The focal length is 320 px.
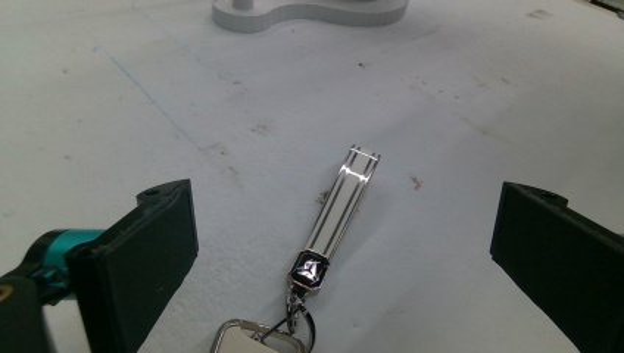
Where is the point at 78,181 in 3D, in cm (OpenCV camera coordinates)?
(-12.7, 0.3, 17.2)

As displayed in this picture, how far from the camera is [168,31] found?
0.935 ft

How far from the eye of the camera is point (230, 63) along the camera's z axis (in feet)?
0.868

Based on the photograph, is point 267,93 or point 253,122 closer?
point 253,122

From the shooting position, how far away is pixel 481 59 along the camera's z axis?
341 millimetres

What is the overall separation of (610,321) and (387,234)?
0.384ft

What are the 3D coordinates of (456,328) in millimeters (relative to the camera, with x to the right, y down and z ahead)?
(68, 72, 149)

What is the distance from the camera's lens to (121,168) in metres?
0.182

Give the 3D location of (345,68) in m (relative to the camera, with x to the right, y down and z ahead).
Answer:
(0.029, -0.097, 0.286)

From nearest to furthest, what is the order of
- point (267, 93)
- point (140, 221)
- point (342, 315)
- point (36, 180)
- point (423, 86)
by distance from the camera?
1. point (140, 221)
2. point (342, 315)
3. point (36, 180)
4. point (267, 93)
5. point (423, 86)

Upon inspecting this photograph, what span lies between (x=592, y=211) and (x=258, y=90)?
24.9 cm

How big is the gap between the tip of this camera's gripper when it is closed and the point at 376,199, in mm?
85

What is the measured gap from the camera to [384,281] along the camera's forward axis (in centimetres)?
16.0

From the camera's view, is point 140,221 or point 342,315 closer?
point 140,221

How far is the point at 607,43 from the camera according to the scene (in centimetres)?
43.0

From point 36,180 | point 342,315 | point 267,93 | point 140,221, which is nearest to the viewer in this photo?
point 140,221

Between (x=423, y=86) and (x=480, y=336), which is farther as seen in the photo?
(x=423, y=86)

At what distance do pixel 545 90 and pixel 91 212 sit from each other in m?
0.391

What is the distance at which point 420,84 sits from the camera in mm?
287

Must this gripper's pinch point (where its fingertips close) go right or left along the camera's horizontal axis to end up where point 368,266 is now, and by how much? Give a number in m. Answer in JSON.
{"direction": "right", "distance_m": 0.019}

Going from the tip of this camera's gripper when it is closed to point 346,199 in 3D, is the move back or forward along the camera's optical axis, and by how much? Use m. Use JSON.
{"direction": "forward", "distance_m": 0.063}

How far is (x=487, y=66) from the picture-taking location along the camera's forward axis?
1.084 ft

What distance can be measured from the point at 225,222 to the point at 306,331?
0.068m

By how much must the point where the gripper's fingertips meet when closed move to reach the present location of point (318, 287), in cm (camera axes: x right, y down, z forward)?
(-0.7, 4.3, 3.3)

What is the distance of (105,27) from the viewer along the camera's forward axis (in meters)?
0.275

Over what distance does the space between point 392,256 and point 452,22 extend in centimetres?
35.4

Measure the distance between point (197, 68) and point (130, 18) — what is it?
102 millimetres
